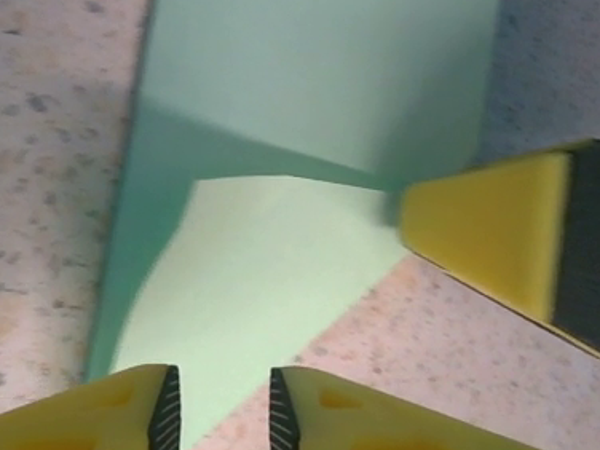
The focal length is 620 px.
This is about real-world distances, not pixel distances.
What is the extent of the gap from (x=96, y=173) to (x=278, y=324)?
0.234 ft

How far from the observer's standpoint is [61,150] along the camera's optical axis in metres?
0.134

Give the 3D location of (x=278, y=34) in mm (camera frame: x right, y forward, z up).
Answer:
(-6, 172, 54)

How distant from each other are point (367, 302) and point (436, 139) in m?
0.062

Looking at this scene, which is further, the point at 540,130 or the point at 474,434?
the point at 540,130

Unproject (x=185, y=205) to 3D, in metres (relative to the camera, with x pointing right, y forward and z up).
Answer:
(-0.029, 0.158, 0.005)

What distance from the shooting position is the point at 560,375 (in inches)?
11.61

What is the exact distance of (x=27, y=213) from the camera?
13.1 cm

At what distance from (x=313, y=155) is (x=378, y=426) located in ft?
0.393

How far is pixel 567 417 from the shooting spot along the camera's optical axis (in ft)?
0.992

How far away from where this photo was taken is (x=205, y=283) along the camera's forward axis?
0.164 meters

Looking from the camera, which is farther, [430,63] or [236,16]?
[430,63]

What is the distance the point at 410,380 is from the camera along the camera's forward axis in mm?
226

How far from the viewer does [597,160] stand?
136mm

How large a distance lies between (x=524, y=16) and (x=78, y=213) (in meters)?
0.196

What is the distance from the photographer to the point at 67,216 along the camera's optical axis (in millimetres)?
137

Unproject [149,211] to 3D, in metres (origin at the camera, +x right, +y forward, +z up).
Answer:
(-0.037, 0.151, 0.003)

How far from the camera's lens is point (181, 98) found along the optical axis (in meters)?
0.153

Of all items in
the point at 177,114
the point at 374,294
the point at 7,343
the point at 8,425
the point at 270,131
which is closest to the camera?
the point at 8,425

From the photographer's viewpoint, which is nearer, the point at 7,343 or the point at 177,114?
the point at 7,343

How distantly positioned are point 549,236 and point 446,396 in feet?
0.390

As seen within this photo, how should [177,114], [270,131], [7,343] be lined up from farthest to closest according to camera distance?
1. [270,131]
2. [177,114]
3. [7,343]

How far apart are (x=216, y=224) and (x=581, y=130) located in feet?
0.641
